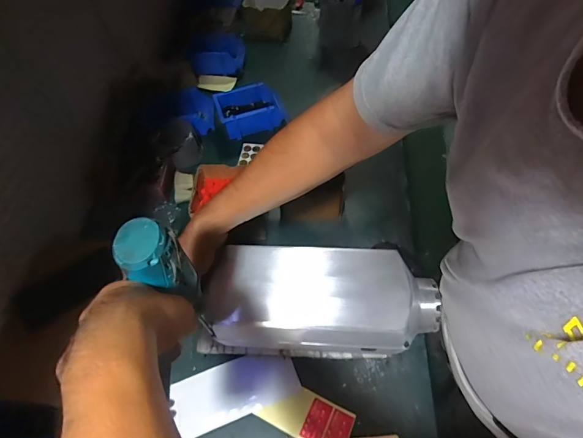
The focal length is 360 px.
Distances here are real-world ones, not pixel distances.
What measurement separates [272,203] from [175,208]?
461 millimetres

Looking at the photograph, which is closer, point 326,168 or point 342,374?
point 326,168

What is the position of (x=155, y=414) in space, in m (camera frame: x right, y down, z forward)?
(-0.064, 0.092, 0.171)

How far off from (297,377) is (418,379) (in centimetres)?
21.1

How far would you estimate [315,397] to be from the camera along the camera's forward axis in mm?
624

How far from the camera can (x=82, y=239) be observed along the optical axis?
0.73m

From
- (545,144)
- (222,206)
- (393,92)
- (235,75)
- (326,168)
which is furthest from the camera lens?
(235,75)

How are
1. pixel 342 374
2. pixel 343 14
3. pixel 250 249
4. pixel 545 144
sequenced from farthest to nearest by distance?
pixel 343 14, pixel 342 374, pixel 250 249, pixel 545 144

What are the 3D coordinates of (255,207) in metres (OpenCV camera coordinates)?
(-0.048, -0.016, 0.485)

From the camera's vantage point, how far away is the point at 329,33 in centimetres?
104.7

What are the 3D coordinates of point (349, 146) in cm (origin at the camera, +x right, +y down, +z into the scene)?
(6.8, -8.4, 42.3)

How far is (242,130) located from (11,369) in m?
0.69

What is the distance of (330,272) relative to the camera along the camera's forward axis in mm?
543

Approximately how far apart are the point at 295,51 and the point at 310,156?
1.01 metres

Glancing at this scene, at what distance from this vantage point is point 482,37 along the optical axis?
23.7 centimetres

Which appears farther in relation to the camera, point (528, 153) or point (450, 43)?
point (450, 43)

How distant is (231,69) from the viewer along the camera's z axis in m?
1.17

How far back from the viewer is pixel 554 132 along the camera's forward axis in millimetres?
189

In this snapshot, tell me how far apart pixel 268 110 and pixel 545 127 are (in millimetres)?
809

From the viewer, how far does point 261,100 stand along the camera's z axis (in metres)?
1.02

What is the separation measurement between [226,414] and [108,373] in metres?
0.51

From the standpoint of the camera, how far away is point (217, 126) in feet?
3.28

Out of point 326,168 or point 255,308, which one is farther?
point 255,308
